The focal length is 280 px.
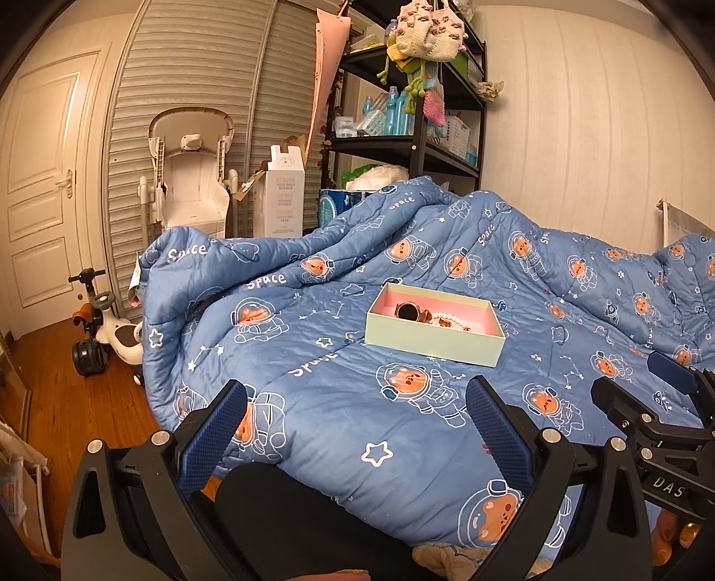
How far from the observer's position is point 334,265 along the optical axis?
1.868 ft

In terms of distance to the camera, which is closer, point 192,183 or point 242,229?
point 192,183

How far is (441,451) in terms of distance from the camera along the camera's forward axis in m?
0.213

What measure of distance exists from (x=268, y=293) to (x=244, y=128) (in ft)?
4.618

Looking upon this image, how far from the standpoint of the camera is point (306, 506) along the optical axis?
0.196 metres

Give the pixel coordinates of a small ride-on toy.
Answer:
(106, 332)

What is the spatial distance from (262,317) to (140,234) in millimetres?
1204

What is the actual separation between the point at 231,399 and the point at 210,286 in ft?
1.157

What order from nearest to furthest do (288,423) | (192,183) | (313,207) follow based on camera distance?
1. (288,423)
2. (192,183)
3. (313,207)

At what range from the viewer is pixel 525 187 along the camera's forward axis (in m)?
1.229

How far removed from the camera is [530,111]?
1.039m

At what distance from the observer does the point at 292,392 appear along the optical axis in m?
0.270

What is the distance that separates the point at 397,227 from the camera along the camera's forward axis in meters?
0.647

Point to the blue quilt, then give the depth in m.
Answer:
(312, 379), 0.294 m

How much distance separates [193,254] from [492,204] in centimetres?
68.6

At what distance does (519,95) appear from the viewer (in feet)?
3.403

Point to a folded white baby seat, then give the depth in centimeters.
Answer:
(190, 178), 113.8 centimeters

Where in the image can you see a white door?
(43, 197)

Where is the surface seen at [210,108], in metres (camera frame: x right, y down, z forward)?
(-0.770, -1.015, 1.024)

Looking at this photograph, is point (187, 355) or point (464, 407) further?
point (187, 355)

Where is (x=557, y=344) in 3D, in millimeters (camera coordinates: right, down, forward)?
(380, 82, 415)
